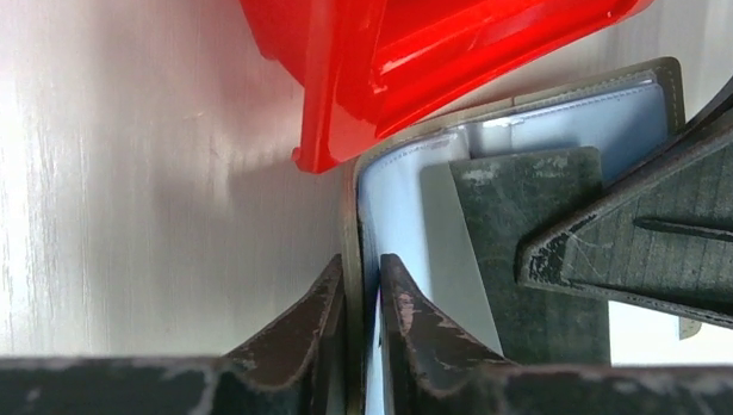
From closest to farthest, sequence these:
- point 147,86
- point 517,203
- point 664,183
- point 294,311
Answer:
1. point 294,311
2. point 147,86
3. point 664,183
4. point 517,203

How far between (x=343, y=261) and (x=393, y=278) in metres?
0.022

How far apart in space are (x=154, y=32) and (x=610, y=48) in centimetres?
16.0

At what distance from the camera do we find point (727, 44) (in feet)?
0.745

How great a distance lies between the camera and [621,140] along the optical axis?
16.4cm

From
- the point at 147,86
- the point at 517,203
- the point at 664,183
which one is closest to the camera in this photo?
the point at 147,86

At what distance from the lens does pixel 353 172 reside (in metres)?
0.150

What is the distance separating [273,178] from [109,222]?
0.041m

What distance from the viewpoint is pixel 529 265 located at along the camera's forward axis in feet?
0.519

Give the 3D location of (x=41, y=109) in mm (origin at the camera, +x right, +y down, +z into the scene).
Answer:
(-70, -21, 110)

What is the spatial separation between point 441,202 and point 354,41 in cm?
8.9

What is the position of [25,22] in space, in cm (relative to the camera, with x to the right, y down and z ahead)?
(-7.1, -3.9, 10.7)

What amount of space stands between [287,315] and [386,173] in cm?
6.7

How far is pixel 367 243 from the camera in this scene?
0.152 metres

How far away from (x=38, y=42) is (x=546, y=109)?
0.138 m

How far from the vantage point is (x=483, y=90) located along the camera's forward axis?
166mm

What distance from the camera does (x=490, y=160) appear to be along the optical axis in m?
0.160

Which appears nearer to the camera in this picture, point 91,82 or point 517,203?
point 91,82

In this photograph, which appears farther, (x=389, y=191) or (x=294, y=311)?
(x=389, y=191)

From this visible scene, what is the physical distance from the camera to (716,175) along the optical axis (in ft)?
0.445

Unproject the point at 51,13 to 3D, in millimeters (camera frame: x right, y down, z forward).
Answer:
(-67, -41, 108)

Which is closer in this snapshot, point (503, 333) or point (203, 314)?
point (203, 314)

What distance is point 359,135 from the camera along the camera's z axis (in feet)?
0.347
